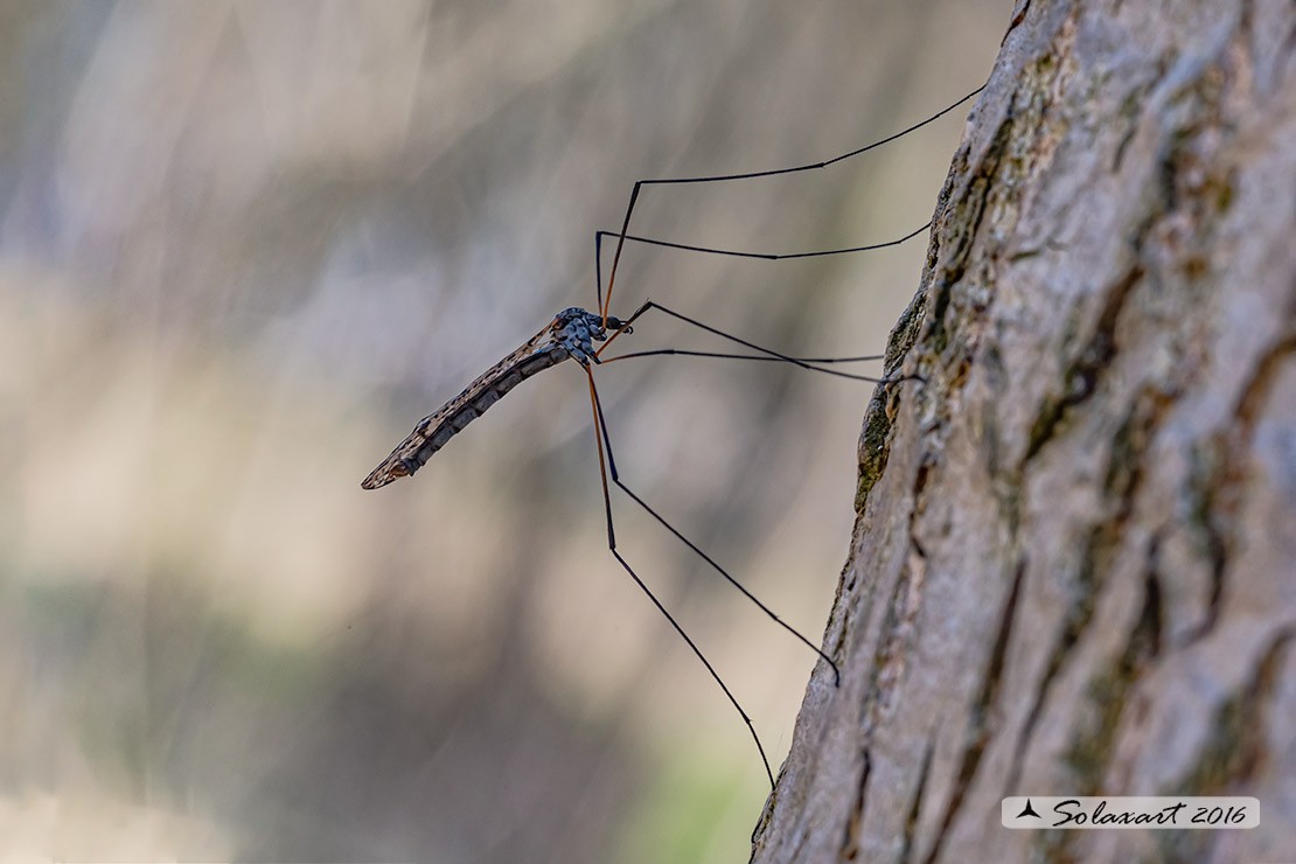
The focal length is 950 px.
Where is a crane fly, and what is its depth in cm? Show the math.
Position in the image: (589, 356)
Edges: (366, 486), (977, 92)
Apparent size = sqrt((977 - 366)^2 + (486 - 92)^2) = 727 px
Actual size ≈ 5.3 cm
Distance from the camera = focal length * actual size / apparent size = 950 * 5.3 / 727 = 6.9 cm
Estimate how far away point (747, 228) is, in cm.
8.9
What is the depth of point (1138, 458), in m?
0.032
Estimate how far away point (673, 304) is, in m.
0.089
